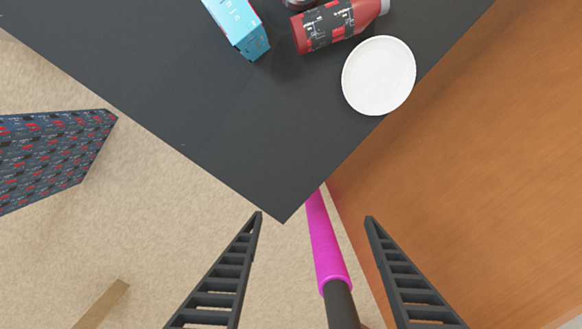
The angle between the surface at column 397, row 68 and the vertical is 90°.
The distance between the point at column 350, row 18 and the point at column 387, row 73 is 13 centimeters.
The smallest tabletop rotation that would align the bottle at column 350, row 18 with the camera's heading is 74°.
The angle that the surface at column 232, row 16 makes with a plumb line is 90°.
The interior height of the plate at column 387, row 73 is 1 centimeter.
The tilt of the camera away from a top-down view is 18°.
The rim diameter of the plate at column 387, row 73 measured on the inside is 13 centimeters.
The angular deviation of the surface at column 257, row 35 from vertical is 0°.
